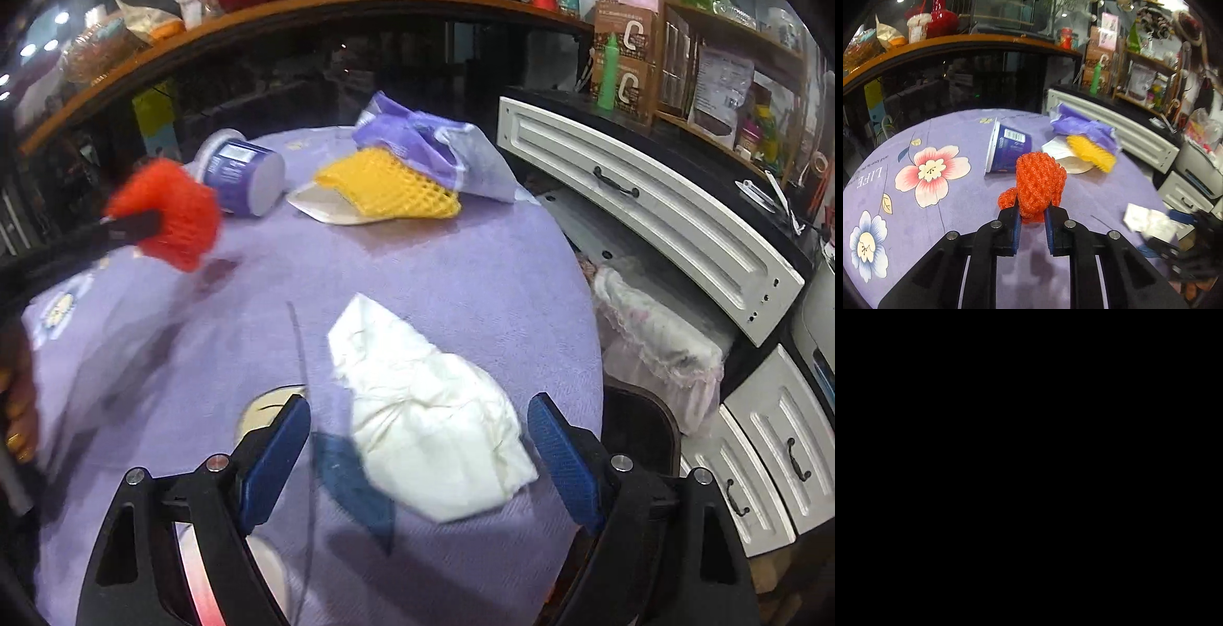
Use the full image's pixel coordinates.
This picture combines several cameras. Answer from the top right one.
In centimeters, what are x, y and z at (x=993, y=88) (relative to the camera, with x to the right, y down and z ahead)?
(-42.5, -75.0, 137.1)

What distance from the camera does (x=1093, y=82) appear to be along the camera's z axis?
28.17 inches

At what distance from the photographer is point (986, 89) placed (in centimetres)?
137.2

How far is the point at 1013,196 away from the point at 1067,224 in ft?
0.178

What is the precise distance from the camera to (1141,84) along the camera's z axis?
1.850 feet

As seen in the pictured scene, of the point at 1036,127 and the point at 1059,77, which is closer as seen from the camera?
the point at 1036,127

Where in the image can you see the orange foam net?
[1038, 183]

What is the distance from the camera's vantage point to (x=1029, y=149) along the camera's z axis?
0.208 meters

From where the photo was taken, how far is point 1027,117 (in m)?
0.417

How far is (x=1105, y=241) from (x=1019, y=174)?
0.077 m

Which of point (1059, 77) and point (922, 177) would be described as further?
point (1059, 77)

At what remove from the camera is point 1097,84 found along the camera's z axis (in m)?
0.713

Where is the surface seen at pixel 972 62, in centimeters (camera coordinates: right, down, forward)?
(-85.6, -133.6, 157.0)

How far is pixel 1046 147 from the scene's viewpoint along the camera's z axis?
27.4 centimetres

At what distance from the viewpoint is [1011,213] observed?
89 mm

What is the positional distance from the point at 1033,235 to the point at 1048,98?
0.818 m

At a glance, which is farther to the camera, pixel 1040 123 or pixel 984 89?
pixel 984 89

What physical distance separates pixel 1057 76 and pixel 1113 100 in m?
0.675
